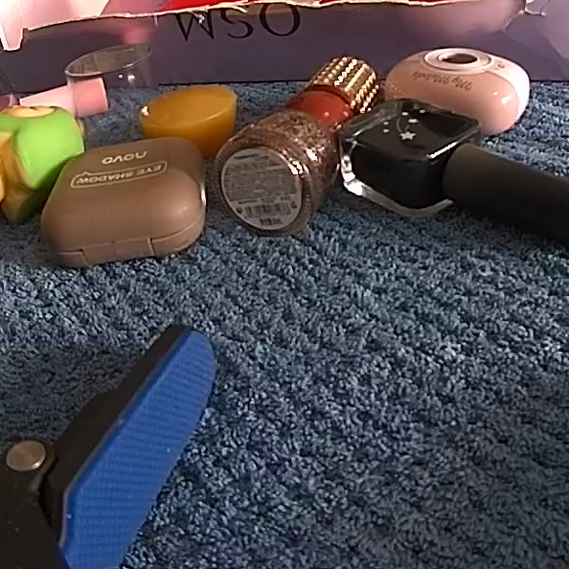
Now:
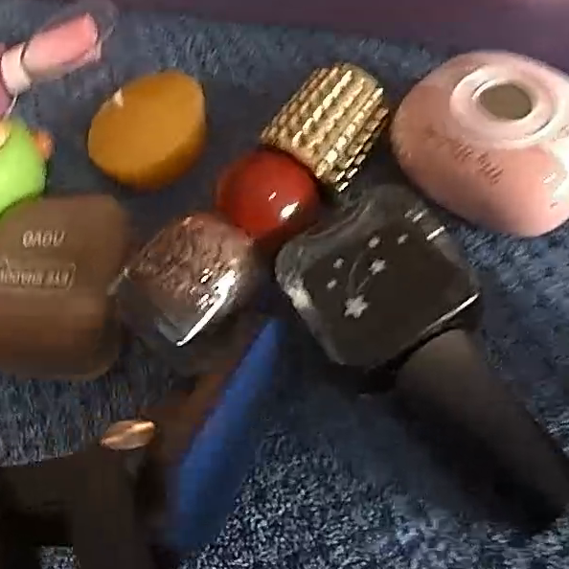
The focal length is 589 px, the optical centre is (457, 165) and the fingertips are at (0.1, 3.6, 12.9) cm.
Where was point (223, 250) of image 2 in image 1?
[310, 121]
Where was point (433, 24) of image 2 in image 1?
[385, 55]
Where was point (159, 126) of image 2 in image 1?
[207, 104]
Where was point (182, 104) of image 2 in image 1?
[221, 93]
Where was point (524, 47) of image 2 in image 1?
[457, 45]
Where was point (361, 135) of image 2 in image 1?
[369, 91]
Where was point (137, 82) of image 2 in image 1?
[171, 94]
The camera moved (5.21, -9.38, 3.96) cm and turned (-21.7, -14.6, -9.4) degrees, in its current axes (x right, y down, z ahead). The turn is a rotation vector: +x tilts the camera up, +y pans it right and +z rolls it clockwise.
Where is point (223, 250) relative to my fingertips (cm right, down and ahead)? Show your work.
Match in image 1: (310, 121)
Lens distortion: noticeable, but triangulation still works here
Corrected for the turn = (310, 121) rotated by (21.7, 14.6, 9.4) degrees = (486, -131)
Parallax in y = -131 - 250 = -381 px
Pixels from centre = -131 - 165 = -296 px
Depth = (focal length * move down - pixels from centre * move ahead) / parallax = (589 * (-9.38) - (-296) * 3.96) / (-381) = (-5524.82 - (-1172.16)) / (-381) = -4352.66 / (-381) = 11.4 cm
Right of the camera: about -4.8 cm
Down from the camera: about 1.7 cm
Offset = (right, down, depth) - fingertips = (-4.8, 1.7, 11.4) - (0.1, 3.6, 12.9) = (-4.9, -1.9, -1.5) cm
Would the fingertips close on that exact spot? no
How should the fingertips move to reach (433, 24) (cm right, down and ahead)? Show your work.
Match in image 1: (385, 55)
Lens distortion: small
Corrected for the turn = (385, 55) rotated by (21.7, 14.6, 9.4) degrees = (581, -208)
Parallax in y = -208 - 24 = -232 px
Pixels from centre = -208 - 165 = -373 px
Depth = (focal length * move down - pixels from centre * move ahead) / parallax = (589 * (-9.38) - (-373) * 3.96) / (-232) = (-5524.82 - (-1477.08)) / (-232) = -4047.74 / (-232) = 17.4 cm
Right of the camera = (x - centre x) * depth / focal length = (433 - 457) * 17.4 / 589 = -0.7 cm
Down from the camera = (y - centre y) * depth / focal length = (24 - 165) * 17.4 / 589 = -4.2 cm
Offset = (right, down, depth) - fingertips = (-0.7, -4.2, 17.4) - (0.1, 3.6, 12.9) = (-0.8, -7.8, 4.5) cm
Would the fingertips close on that exact spot? no
